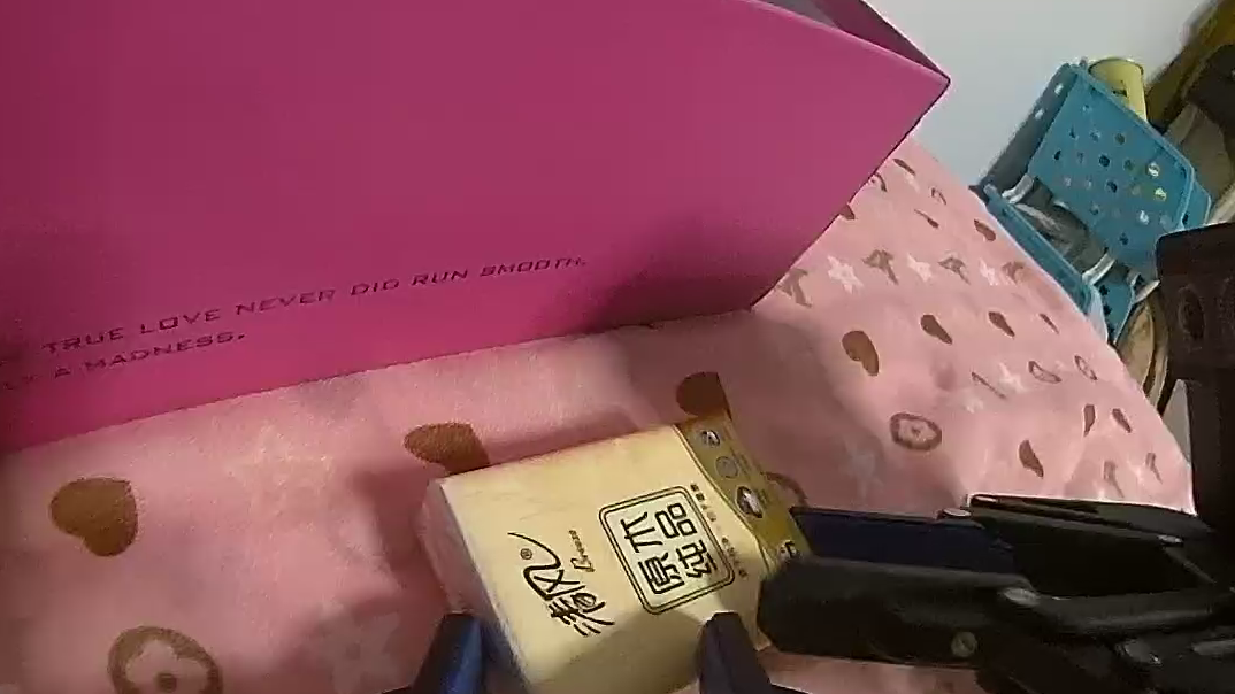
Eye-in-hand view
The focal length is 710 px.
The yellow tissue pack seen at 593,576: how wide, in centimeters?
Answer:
5 cm
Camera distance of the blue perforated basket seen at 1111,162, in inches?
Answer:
25 in
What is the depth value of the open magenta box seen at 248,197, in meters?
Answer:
0.10 m
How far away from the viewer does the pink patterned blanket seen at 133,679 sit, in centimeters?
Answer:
10 cm
